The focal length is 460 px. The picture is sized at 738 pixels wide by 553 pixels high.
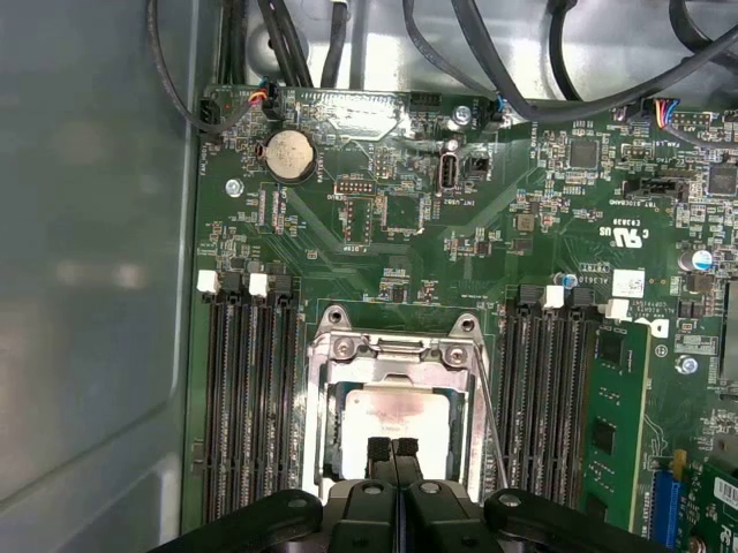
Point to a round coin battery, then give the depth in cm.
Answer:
[290, 153], 18.8 cm

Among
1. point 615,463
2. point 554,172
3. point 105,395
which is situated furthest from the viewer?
point 554,172

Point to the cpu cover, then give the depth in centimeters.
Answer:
[391, 349], 18.8 centimeters

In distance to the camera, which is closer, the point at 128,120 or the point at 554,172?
the point at 128,120

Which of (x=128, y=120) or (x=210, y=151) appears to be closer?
(x=128, y=120)

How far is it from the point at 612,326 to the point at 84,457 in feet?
0.606

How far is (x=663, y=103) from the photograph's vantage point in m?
0.170

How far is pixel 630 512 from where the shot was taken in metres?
0.159

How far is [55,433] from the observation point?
0.121 m

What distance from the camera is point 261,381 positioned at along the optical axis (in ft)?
0.637

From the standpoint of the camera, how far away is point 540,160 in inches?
7.51

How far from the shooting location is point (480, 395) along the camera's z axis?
0.627 feet

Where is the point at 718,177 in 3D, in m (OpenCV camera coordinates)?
(0.146, -0.043, 0.188)

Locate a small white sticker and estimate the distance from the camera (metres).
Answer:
(629, 280), 0.190 metres

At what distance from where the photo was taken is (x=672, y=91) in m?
0.199

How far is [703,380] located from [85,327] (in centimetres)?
23.2

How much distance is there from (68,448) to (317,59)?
180 mm

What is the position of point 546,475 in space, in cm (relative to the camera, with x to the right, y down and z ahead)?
(7.6, 8.1, 19.1)

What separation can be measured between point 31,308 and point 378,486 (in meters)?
0.096

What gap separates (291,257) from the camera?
0.639 ft

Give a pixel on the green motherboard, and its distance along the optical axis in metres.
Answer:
(392, 247), 0.193 metres
